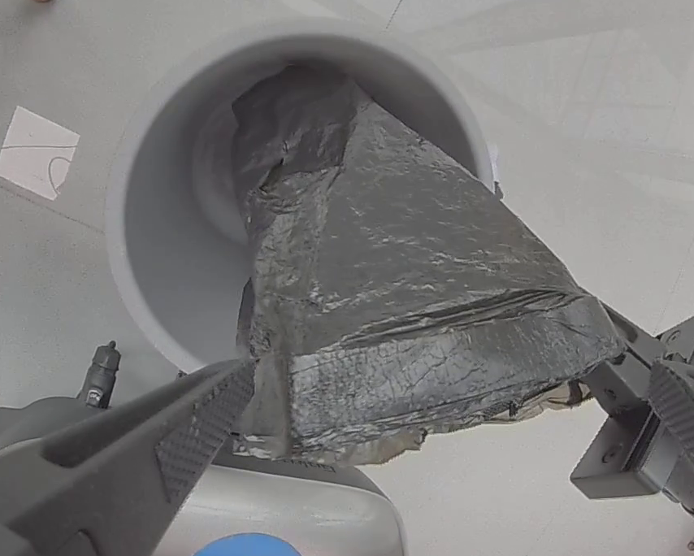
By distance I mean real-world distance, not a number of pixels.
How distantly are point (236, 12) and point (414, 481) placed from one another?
703 millimetres

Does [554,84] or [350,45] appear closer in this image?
[350,45]

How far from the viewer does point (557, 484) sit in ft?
2.727

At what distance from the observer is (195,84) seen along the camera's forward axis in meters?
0.203

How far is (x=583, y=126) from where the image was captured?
1.760 ft

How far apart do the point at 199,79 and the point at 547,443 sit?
32.78 inches

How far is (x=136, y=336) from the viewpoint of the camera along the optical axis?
485 millimetres

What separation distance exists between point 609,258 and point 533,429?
341 millimetres

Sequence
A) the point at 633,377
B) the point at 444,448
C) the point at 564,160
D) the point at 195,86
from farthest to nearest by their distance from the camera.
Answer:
the point at 444,448
the point at 564,160
the point at 195,86
the point at 633,377

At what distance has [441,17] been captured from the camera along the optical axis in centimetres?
42.8

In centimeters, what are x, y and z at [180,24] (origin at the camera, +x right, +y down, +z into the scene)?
(-18.0, -24.2, 37.2)

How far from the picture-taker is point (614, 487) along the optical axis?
14.9 centimetres

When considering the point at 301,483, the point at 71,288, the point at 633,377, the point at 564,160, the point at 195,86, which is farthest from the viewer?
the point at 564,160

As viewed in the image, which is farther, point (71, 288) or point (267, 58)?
point (71, 288)

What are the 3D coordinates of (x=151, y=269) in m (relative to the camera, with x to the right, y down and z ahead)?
(-0.112, -0.001, 0.240)

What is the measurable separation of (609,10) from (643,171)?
0.291 metres

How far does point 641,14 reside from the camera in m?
0.490

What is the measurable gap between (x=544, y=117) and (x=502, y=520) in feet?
2.602

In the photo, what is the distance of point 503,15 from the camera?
1.452ft

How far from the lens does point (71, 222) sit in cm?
42.1

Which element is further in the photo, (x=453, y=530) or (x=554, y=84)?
(x=453, y=530)

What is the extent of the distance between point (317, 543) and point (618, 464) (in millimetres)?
281

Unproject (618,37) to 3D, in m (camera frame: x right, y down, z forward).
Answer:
(0.423, -0.364, 0.497)
